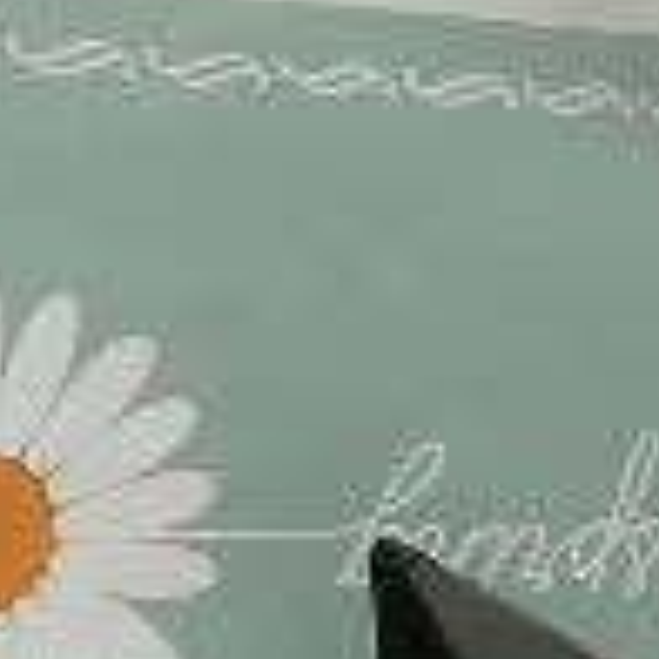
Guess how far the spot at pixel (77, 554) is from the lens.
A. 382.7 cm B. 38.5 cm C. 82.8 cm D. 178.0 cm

B.

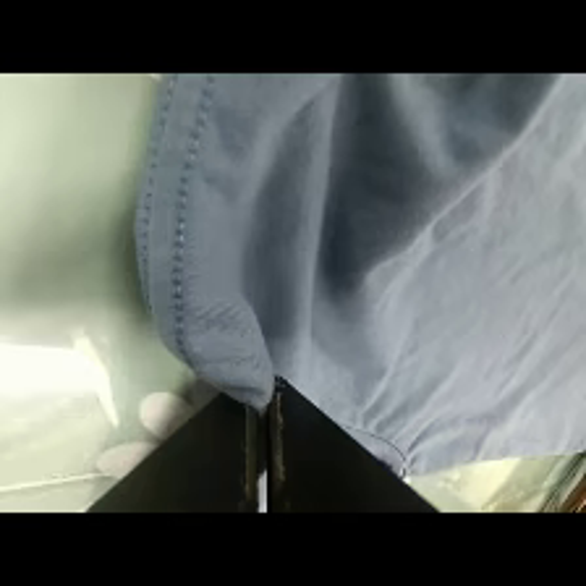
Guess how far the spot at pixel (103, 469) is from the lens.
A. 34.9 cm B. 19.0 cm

B.

